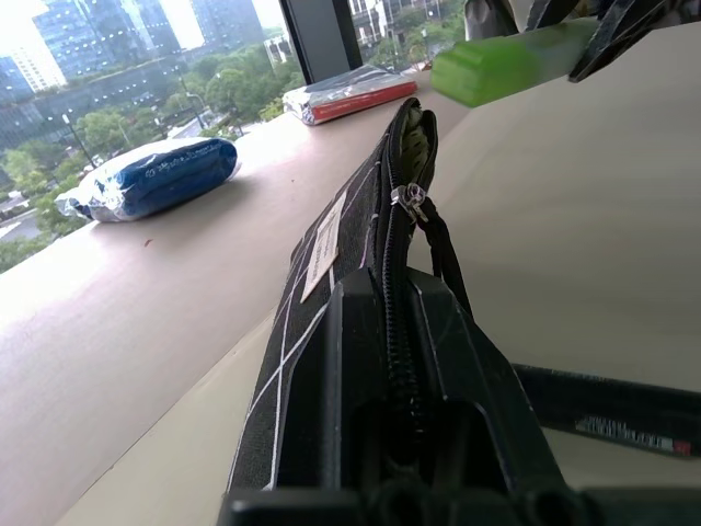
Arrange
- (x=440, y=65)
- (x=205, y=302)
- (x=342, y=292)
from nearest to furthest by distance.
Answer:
(x=342, y=292)
(x=440, y=65)
(x=205, y=302)

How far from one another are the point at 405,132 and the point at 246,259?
232 millimetres

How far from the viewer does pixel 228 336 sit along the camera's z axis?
0.882ft

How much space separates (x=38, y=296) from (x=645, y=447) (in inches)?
19.23

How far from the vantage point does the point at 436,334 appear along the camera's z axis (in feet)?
0.229

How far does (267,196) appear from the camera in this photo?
452 millimetres

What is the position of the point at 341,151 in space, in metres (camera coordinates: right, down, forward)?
(-0.009, -0.138, 0.504)

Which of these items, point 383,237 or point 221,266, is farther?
point 221,266

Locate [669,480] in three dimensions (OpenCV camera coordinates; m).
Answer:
(0.095, 0.062, 0.129)

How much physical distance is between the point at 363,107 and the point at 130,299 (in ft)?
1.393

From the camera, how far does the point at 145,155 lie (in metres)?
0.507

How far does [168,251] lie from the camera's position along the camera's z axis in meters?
0.413

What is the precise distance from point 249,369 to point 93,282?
0.841 ft

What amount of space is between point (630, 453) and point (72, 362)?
323mm

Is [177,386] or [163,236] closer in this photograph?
[177,386]

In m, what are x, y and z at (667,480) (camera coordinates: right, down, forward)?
(0.095, 0.062, 0.130)

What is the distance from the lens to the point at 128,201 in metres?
0.483

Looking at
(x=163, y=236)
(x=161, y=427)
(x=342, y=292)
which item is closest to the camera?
(x=342, y=292)

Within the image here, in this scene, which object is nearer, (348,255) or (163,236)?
(348,255)

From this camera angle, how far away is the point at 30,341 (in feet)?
1.140

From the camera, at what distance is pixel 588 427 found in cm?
14.5

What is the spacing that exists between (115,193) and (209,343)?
1.016ft

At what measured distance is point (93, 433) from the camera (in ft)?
0.761
